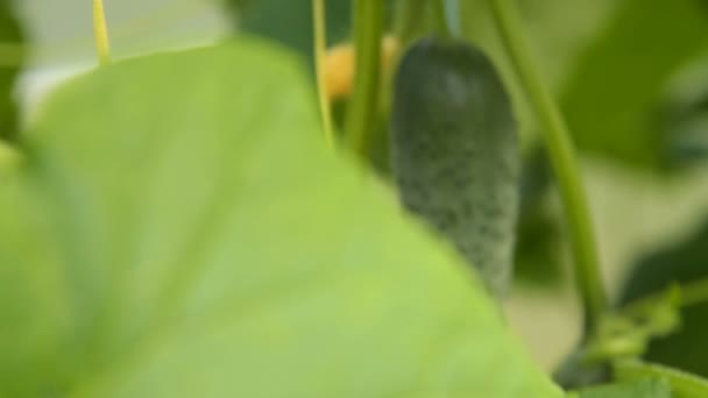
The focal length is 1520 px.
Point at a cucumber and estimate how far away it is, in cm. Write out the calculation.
Position in the image: (459, 151)
Edge pixels: (429, 37), (494, 293)
Apparent size = √((494 - 429)² + (293 - 37)²) = 264 px
Physical size ≈ 8.3 cm
Distance = focal length · physical size / apparent size = 1520 · 8.3 / 264 = 47.8 cm
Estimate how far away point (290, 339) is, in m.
0.31
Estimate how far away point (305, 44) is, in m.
0.51
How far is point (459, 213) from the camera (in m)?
0.48
